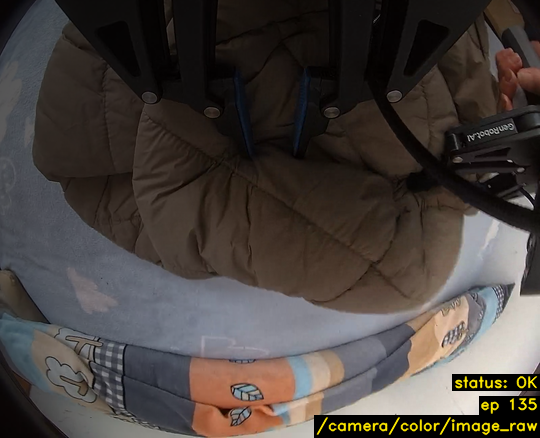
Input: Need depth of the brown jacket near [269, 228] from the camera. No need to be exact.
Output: Looks like 106mm.
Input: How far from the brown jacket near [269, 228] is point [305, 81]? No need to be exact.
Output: Best guess: 71mm.
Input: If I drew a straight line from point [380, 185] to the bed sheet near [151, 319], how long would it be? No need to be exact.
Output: Close to 311mm.
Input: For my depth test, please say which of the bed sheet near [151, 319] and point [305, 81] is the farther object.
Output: The bed sheet near [151, 319] lies farther out.
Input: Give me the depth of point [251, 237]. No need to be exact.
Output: Looks like 107mm.
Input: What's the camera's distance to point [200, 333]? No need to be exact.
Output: 244mm, roughly.
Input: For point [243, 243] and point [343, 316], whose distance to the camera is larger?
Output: My answer is point [343, 316].
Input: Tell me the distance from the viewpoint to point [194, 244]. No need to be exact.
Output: I'd estimate 113mm.
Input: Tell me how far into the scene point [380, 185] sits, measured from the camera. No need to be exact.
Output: Roughly 124mm.
